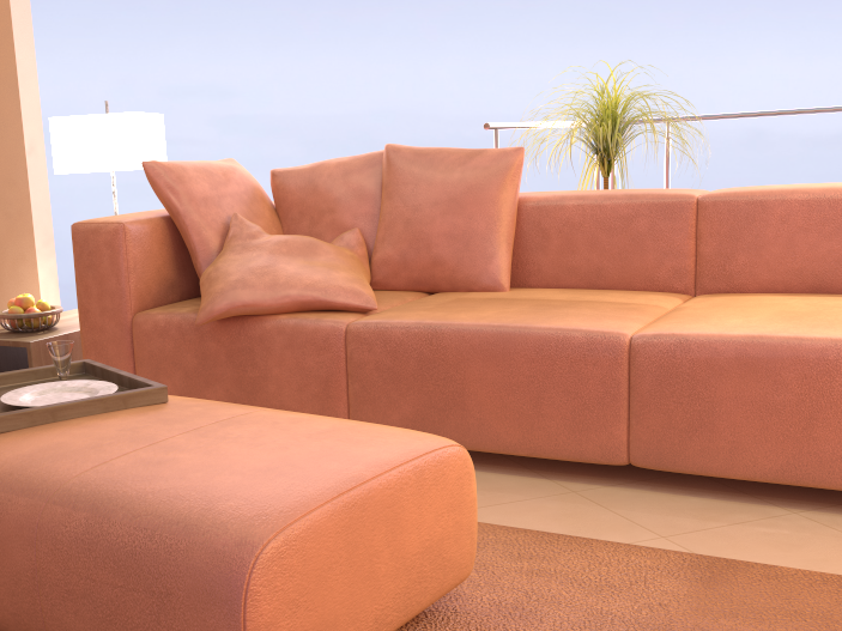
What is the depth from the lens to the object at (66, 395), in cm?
220.6
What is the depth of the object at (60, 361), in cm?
238.7
